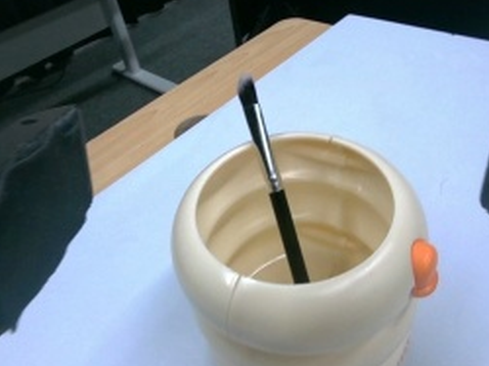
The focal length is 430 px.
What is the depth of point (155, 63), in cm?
190.9
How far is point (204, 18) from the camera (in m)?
2.245
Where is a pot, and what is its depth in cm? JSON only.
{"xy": [302, 310], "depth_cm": 13.9}
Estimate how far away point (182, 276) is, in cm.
16.1
